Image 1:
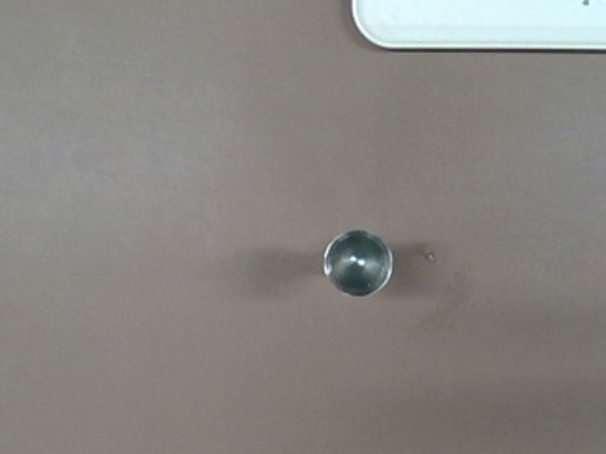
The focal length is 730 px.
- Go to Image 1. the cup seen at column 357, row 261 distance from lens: 60 centimeters.
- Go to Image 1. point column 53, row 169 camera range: 63 centimeters.
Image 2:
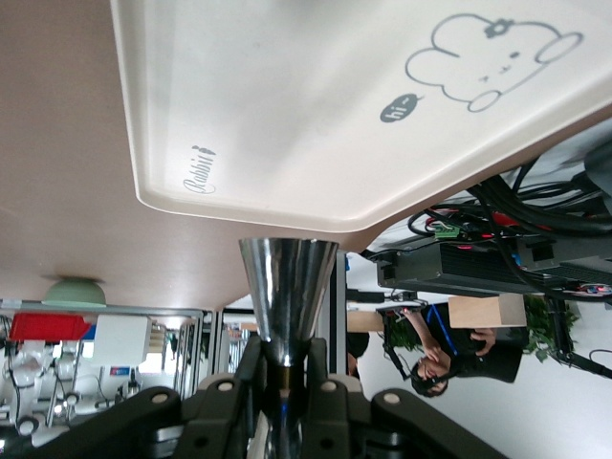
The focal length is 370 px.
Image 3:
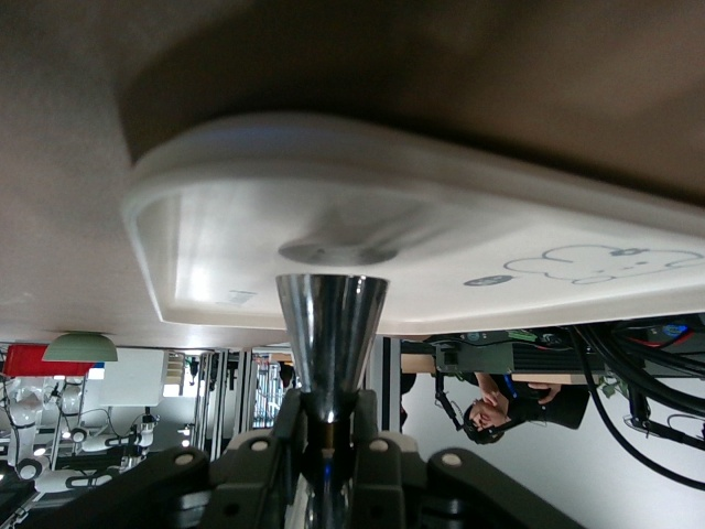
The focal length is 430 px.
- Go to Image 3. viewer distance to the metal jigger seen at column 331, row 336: 14 centimeters.
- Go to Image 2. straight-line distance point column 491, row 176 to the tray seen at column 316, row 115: 16 centimeters.
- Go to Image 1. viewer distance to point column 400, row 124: 63 centimeters.
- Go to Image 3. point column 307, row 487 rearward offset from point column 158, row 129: 6 centimeters.
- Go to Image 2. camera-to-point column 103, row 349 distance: 212 centimeters.
